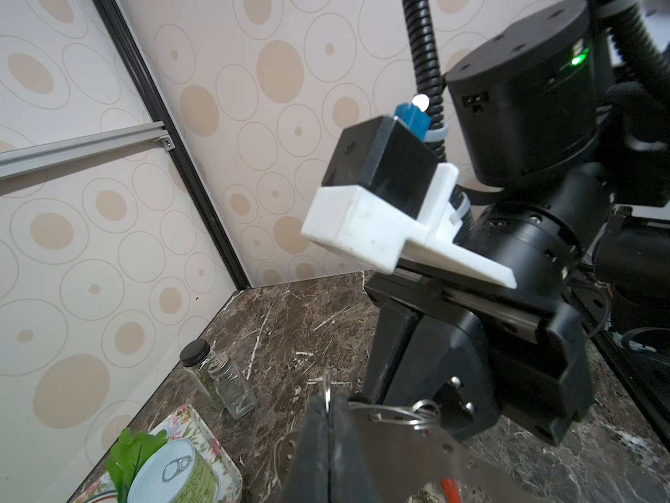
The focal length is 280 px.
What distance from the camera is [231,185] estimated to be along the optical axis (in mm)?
728

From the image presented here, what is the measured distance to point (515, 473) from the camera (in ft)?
0.896

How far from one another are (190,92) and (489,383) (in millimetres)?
766

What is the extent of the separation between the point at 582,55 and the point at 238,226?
0.763 meters

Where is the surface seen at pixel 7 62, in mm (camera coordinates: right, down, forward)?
(-523, -282, 429)

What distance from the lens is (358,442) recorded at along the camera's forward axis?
0.236ft

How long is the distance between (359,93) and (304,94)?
0.384ft

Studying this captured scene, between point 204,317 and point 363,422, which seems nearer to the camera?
point 363,422

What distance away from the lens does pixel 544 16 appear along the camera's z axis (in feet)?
0.443

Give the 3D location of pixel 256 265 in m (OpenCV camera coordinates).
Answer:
(-0.239, 0.039, 0.835)

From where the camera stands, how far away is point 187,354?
41.2 centimetres

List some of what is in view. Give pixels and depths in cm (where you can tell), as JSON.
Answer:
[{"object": "keyring", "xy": [425, 404]}, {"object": "can", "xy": [173, 476], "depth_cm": 30.4}]

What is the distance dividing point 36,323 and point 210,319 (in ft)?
1.141

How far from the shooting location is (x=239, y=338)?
59.5 centimetres

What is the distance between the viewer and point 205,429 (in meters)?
0.406

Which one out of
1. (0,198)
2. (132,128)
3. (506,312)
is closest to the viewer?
(506,312)

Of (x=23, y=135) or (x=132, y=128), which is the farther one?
(x=132, y=128)

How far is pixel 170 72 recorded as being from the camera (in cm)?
63.2
